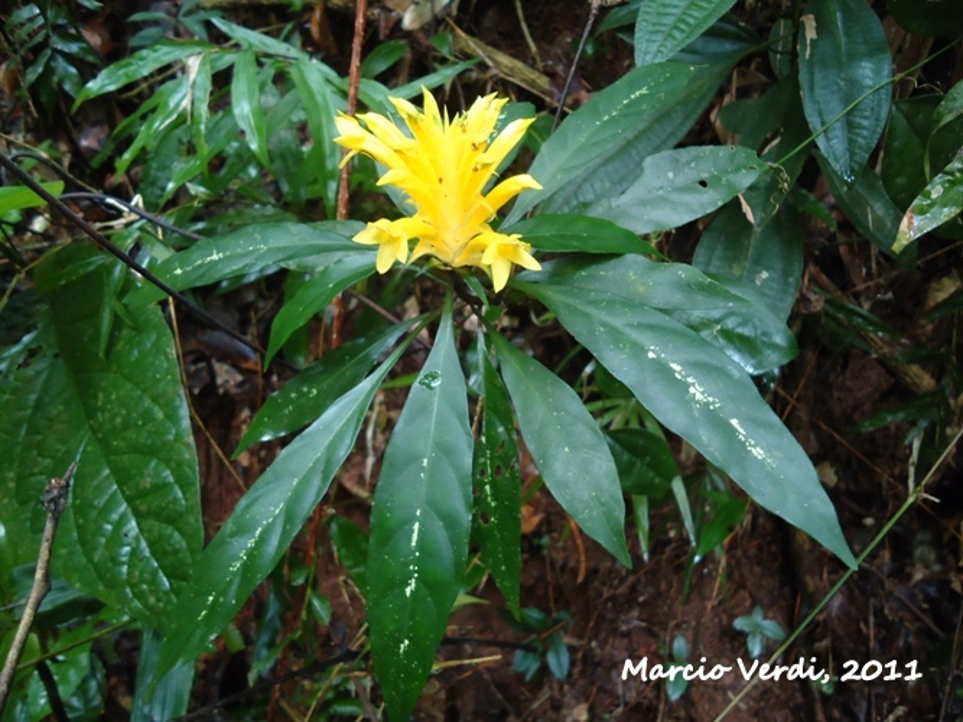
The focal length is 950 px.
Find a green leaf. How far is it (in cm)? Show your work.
Pixel: (422, 526)
Edge pixels: (396, 716), (448, 295)
Span in the image = sqrt((448 - 396)**2 + (716 - 295)**2) = 424 px
True span ~ 16.8 cm
Depth = focal length * true span / span in the image = 950 * 16.8 / 424 = 37.6 cm
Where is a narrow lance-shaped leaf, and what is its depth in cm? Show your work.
Pixel: (264, 524)
Edge pixels: (155, 680), (409, 340)
Span in the image = sqrt((409 - 155)**2 + (680 - 340)**2) = 424 px
True span ~ 17.4 cm
Depth = focal length * true span / span in the image = 950 * 17.4 / 424 = 39.0 cm
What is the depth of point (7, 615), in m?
0.49
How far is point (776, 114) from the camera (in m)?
0.51
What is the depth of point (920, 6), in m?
0.46
